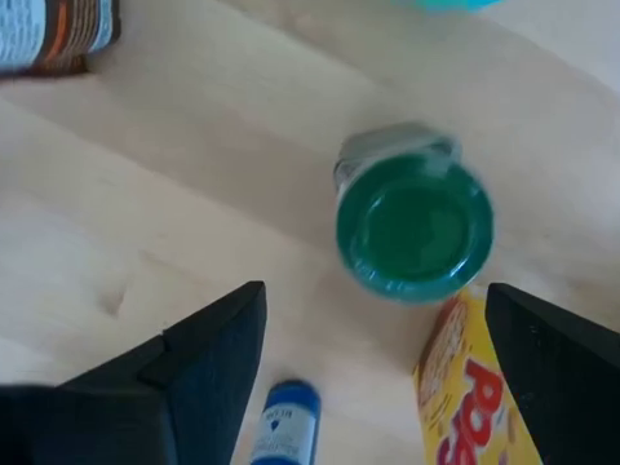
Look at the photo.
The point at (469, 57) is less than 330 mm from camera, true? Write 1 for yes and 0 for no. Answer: 1
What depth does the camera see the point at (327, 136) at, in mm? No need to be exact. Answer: The depth at the point at (327, 136) is 215 mm.
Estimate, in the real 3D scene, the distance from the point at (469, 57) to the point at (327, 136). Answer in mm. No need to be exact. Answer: The direct distance between the point at (469, 57) and the point at (327, 136) works out to 79 mm.
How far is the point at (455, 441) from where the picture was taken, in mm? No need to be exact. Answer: Along the camera's viewing axis, the point at (455, 441) is 177 mm out.
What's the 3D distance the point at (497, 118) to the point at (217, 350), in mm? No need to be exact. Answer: The vector from the point at (497, 118) to the point at (217, 350) has a length of 185 mm.
